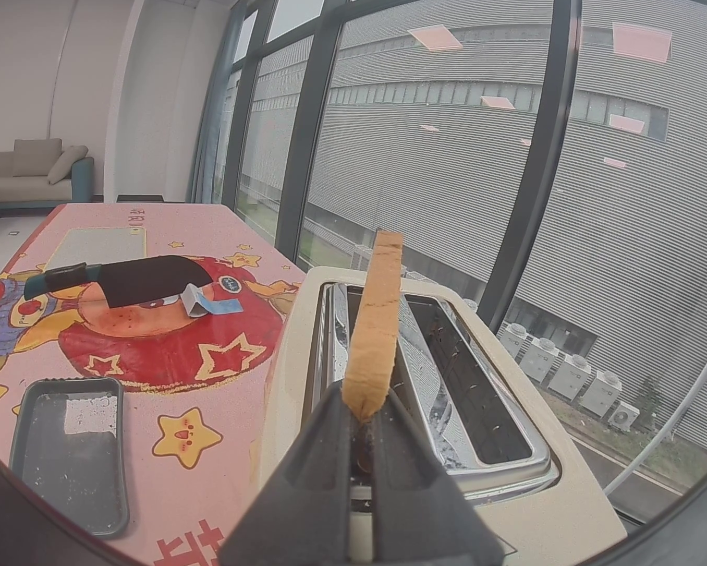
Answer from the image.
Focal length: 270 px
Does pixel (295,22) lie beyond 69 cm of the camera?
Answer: Yes.
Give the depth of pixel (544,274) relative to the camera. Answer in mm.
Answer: 820 mm.
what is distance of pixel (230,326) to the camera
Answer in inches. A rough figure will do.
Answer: 14 in.
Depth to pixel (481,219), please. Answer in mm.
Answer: 978 mm.
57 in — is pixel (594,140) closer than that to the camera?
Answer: Yes.
